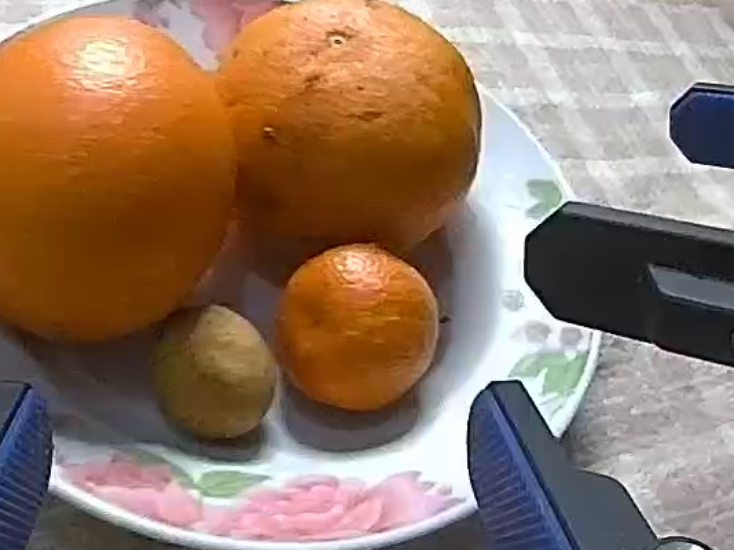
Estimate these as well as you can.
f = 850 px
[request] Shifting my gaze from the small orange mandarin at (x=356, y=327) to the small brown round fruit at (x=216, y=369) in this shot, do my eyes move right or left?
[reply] left
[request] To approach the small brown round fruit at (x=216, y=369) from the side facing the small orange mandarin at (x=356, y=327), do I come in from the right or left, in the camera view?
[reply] right
